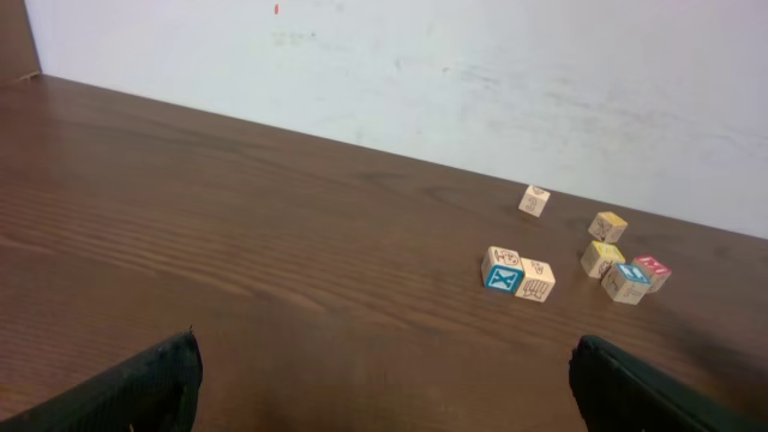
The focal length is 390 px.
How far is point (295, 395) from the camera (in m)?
0.254
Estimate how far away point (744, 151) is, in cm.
57.3
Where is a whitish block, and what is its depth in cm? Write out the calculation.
Position in the image: (646, 263)
Edges: (645, 255), (661, 285)
Apparent span = sqrt((661 - 645)^2 + (285 - 255)^2) = 34 px
Actual span ≈ 3.6 cm
Depth = focal length * actual span / apparent span = 390 * 3.6 / 34 = 41.3 cm
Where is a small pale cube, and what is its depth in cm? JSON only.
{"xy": [609, 226], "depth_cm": 50.4}
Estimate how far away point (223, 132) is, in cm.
55.7
